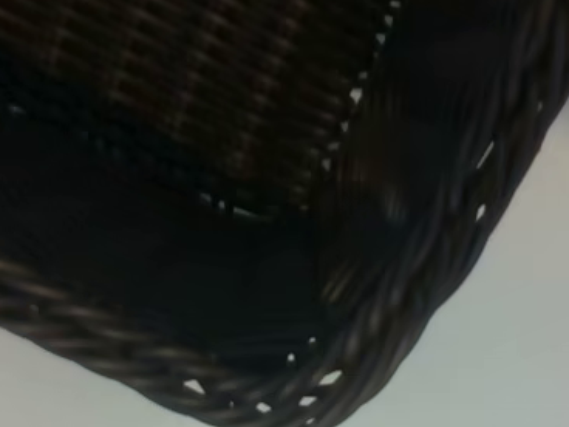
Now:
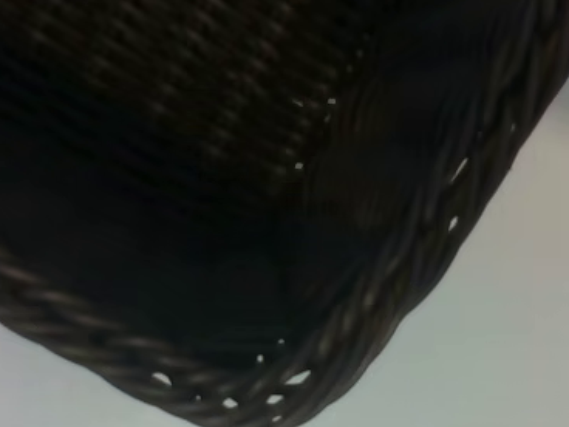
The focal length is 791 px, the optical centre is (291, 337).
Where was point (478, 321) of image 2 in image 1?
[512, 335]
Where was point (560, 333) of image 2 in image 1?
out of view
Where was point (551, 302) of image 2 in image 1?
out of view
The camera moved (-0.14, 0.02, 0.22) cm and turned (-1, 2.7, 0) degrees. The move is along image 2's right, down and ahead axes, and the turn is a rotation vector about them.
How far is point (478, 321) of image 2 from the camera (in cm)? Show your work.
In image 1: (512, 335)
Lens distortion: small
Corrected for the turn = (512, 335) rotated by (1, -2.7, 0) degrees = (472, 321)
Parallax in x = 472 - 478 = -6 px, too small to triangulate
Estimated depth ~ 22.7 cm
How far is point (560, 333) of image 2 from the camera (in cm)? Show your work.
In image 1: out of view, so can't triangulate
Estimated depth ~ 22.7 cm
